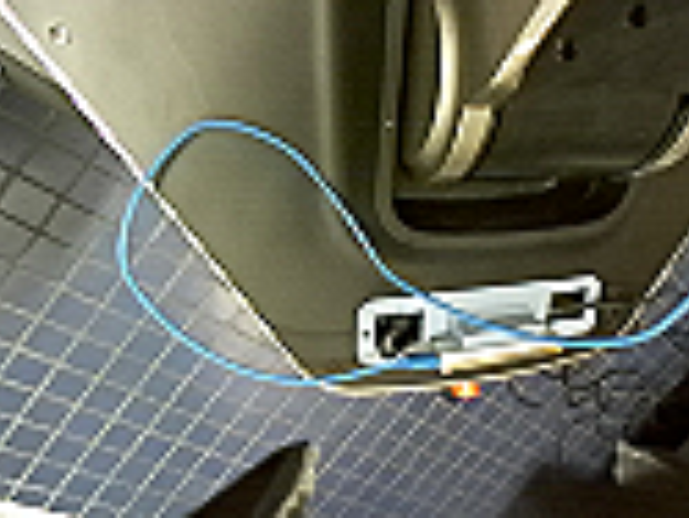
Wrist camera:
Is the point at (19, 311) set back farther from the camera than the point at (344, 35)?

yes

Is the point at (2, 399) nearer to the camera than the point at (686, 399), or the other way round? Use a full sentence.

Between the point at (686, 399) and the point at (2, 399), the one more in the foreground is the point at (2, 399).

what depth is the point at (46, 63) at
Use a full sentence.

The point at (46, 63) appears at a camera distance of 279 millimetres.

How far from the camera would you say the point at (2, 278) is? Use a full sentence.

The photo places the point at (2, 278) at a depth of 627 millimetres.

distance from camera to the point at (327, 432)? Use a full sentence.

The point at (327, 432) has a depth from the camera of 841 millimetres.

